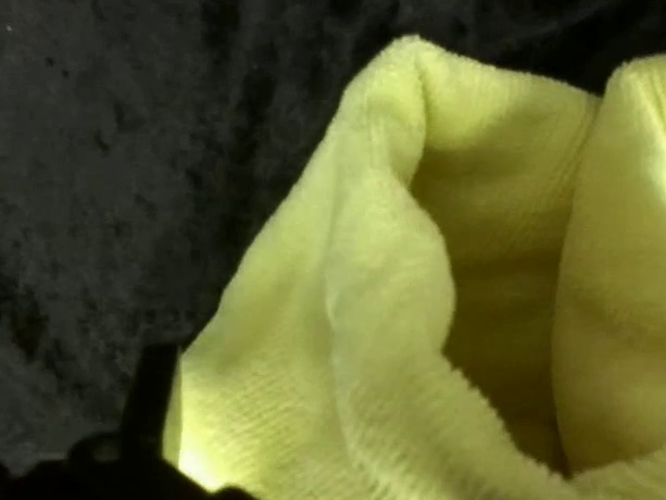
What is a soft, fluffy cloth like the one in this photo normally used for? Drying or wiping things
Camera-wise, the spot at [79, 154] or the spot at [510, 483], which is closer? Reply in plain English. It's the spot at [510, 483].
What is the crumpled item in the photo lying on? The yellow-green cloth is lying on a dark, mottled surface.
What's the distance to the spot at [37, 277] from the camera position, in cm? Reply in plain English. The depth is 20.1 cm.
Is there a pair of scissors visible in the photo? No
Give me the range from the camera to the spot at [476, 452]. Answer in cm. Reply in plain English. That's 11.8 cm.
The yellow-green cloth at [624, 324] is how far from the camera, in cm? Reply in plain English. Estimated at 14.7 cm.
